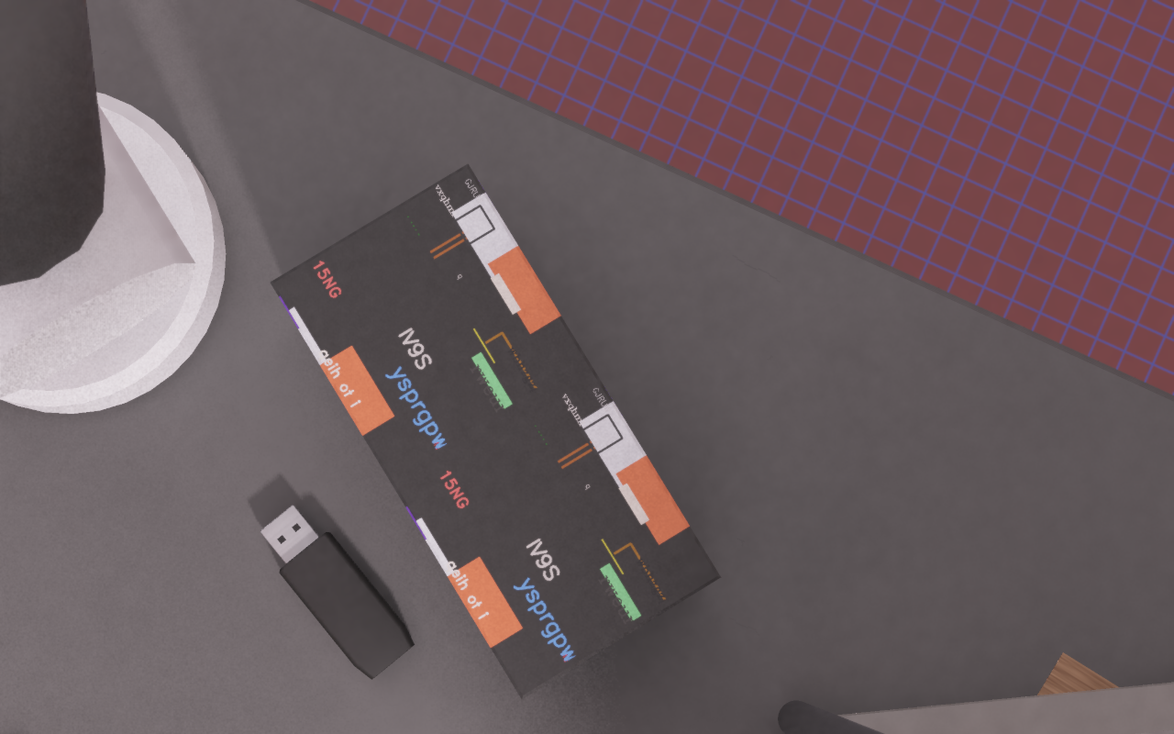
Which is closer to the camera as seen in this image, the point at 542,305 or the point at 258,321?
the point at 542,305

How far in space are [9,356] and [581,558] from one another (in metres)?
0.150

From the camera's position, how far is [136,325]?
28.14 inches

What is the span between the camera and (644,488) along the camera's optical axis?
66.8 centimetres

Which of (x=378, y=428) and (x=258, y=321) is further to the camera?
(x=258, y=321)

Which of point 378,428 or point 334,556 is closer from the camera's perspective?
point 378,428

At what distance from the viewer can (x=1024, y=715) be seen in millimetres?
735

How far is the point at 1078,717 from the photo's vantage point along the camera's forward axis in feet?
2.410

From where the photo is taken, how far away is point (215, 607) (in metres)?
0.743

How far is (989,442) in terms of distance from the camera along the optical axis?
0.751 metres

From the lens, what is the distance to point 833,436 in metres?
0.750

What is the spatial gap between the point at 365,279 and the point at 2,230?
4.95 inches

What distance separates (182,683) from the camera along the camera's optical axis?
74.1cm

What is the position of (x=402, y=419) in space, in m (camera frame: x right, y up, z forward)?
(-0.047, -0.013, 0.669)

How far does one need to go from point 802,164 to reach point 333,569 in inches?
35.38

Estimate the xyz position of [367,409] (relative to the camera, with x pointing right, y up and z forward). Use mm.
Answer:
(-56, -11, 669)

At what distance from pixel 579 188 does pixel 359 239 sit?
0.332 ft
